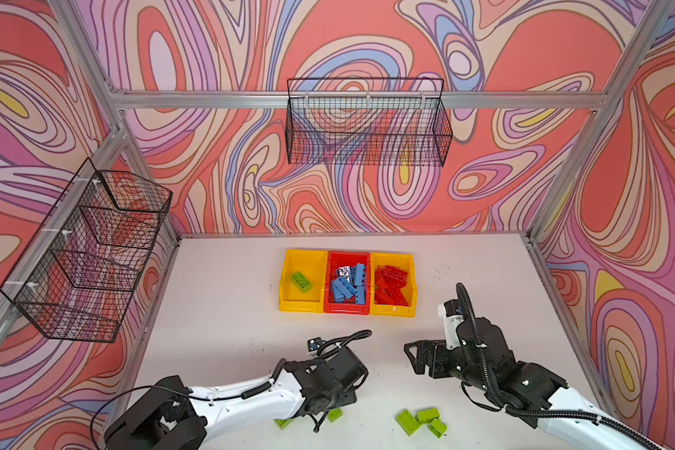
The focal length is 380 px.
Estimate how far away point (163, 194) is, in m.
0.88
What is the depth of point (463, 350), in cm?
62.4
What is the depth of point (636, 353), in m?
0.85
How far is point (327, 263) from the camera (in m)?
1.07
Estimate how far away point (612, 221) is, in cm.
92.8
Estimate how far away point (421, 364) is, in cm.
71.3
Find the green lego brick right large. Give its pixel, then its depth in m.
(405, 419), 0.846 m
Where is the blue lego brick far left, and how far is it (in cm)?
(342, 288), 103.8 cm
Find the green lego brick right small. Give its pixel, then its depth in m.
(422, 415), 0.842 m
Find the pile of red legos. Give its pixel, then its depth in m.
(390, 280), 1.087 m
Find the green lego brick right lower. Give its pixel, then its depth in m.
(437, 427), 0.825 m
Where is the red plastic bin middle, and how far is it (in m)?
(335, 259), 1.069 m
